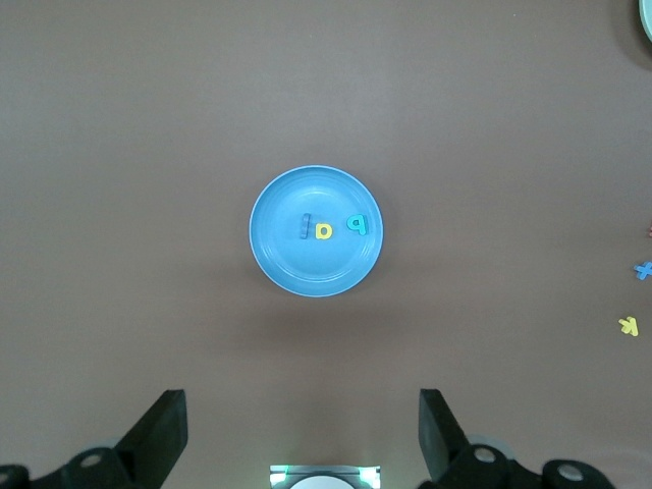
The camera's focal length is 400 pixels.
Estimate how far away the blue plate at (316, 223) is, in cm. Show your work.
Actual span ≈ 19.7 cm
Edges: (250, 231), (382, 231)
Span in the image = 382 - 250 = 132 px
Distance from the camera = focal length × actual span / span in the image = 400 × 19.7 / 132 = 59.7 cm
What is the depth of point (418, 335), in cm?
64.5
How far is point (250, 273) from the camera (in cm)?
62.5
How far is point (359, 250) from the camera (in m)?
0.606
